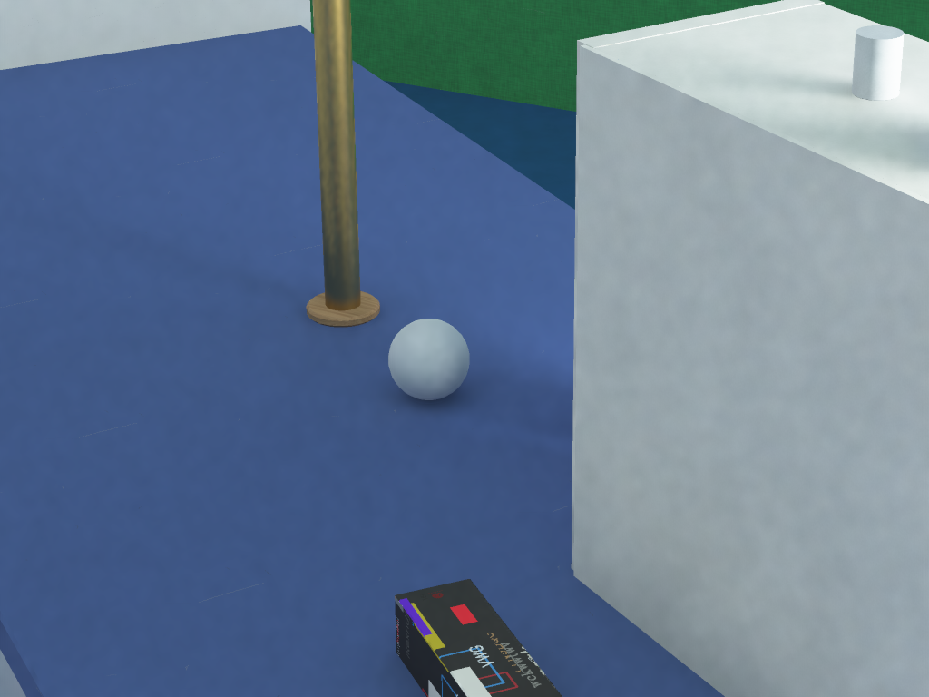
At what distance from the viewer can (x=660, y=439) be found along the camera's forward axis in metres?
1.190

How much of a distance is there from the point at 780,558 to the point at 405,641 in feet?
0.740

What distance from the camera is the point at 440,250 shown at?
1771 mm

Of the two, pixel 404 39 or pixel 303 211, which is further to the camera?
pixel 404 39

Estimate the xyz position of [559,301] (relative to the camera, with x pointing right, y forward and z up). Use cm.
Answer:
(7.3, 167.7, 3.6)

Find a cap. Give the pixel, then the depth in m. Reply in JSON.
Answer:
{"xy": [877, 63], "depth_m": 1.073}

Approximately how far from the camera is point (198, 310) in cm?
166.9

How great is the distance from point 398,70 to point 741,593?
3.865m

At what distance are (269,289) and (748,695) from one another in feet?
2.157

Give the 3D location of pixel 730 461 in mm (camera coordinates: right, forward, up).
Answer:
(139, 1135, -59)

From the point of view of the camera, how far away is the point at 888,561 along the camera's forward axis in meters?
1.038

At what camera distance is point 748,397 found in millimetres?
1107

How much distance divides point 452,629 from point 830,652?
210mm

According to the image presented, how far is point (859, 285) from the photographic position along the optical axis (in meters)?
1.009

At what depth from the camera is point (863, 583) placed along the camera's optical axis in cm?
105.9

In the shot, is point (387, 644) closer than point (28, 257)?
Yes

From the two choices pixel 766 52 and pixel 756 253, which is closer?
pixel 756 253

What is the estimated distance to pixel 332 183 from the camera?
5.261 feet
